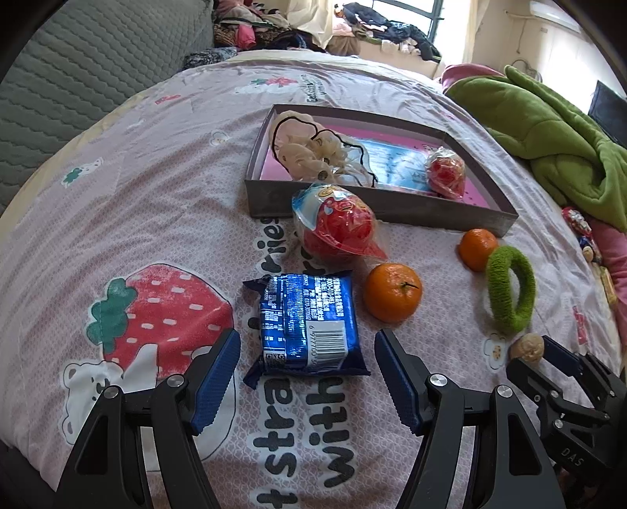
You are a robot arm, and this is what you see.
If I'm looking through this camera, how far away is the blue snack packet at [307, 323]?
~5 in
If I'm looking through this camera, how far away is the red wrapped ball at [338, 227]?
~5 in
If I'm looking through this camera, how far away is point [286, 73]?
~21 in
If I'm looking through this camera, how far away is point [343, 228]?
~5 in
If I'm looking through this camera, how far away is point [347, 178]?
~8 in
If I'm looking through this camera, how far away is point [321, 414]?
~5 in
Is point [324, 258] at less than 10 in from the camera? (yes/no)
yes
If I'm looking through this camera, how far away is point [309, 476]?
~4 in
